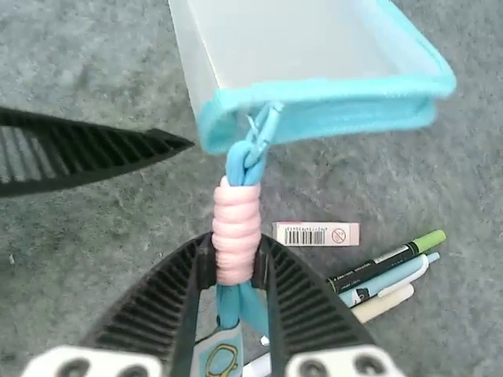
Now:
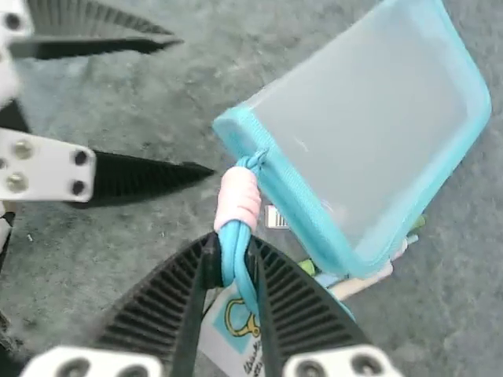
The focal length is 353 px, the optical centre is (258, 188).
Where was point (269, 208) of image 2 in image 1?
[278, 225]
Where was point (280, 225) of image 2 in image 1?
[290, 243]
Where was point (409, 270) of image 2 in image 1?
[431, 292]
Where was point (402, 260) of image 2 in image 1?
[423, 281]
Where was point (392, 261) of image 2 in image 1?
[412, 281]
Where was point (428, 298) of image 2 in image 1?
[453, 322]
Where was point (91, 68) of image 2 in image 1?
[86, 77]
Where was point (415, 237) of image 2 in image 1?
[436, 255]
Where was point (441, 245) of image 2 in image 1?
[464, 264]
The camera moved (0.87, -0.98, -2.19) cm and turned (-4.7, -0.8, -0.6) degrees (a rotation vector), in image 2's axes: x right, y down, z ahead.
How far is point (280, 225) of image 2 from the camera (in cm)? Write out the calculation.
Same point in image 1: (290, 243)
Lens distortion: small
Corrected for the turn = (290, 243) rotated by (4.7, 0.8, 0.6) degrees = (294, 214)
Shift in x = 294 − 280 = 14 px
Pixels from centre = 294 − 258 = 36 px
Depth = (focal length × move right − pixels from centre × move ahead) / shift = (353 × 0.87 − 36 × (-2.19)) / 14 = (307.11 − (-78.84)) / 14 = 385.95 / 14 = 27.6 cm
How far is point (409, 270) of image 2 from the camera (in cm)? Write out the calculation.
Same point in image 1: (431, 292)
Lens distortion: small
Corrected for the turn = (431, 292) rotated by (4.7, 0.8, 0.6) degrees = (433, 264)
Shift in x = 433 − 409 = 24 px
Pixels from centre = 433 − 258 = 175 px
Depth = (focal length × move right − pixels from centre × move ahead) / shift = (353 × 0.87 − 175 × (-2.19)) / 24 = (307.11 − (-383.25)) / 24 = 690.36 / 24 = 28.8 cm
